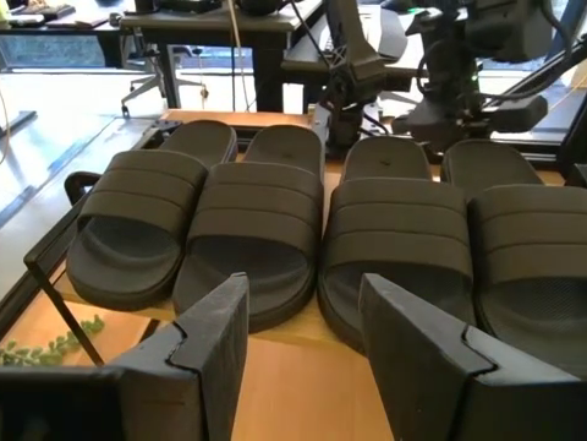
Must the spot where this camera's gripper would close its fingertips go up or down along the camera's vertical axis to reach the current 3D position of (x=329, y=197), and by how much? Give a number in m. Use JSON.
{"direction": "up", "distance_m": 0.038}

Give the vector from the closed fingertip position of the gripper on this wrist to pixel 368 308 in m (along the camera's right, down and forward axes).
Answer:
(0.017, 0.001, -0.013)

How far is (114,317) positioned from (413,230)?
1.136 feet

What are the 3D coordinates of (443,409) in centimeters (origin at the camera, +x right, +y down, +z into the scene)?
(2.4, 3.0, 6.4)

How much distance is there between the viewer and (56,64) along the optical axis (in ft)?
10.797

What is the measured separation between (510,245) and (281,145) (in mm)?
208

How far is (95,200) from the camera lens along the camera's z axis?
0.276m

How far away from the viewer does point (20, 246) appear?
180.5 centimetres

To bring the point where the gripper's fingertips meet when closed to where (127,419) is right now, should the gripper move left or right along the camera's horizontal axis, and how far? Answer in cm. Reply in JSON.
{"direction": "left", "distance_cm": 1.7}

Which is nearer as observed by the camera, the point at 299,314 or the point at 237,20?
the point at 299,314

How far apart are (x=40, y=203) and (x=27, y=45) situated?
2.004 m

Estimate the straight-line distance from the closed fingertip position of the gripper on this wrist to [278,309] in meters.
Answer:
0.136

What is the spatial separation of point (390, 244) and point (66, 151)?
9.179 ft

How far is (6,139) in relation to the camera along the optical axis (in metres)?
2.626

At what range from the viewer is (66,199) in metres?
2.104

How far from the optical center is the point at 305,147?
0.372 m

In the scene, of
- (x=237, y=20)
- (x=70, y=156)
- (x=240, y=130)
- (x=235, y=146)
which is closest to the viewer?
(x=235, y=146)

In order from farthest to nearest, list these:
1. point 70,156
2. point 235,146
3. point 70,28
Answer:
point 70,156, point 70,28, point 235,146

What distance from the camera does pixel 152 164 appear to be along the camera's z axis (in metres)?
0.292

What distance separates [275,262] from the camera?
259 millimetres

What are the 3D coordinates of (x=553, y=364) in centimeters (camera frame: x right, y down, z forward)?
(14.2, 7.9, 22.7)

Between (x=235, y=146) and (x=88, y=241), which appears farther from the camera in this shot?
(x=235, y=146)

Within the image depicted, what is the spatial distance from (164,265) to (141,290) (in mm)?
23

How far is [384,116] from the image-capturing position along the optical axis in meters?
0.800

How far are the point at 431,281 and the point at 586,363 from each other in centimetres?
9.0

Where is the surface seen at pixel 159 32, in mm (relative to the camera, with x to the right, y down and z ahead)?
(-340, -475, 974)

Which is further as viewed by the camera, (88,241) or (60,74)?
(60,74)
